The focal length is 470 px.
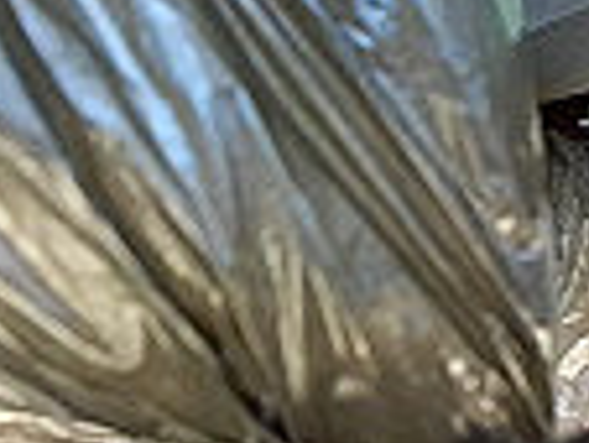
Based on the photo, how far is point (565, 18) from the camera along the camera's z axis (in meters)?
0.191

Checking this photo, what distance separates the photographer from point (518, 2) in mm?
156

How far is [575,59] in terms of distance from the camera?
0.175 meters

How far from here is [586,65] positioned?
0.565 ft

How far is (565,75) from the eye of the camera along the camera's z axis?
17.9 centimetres
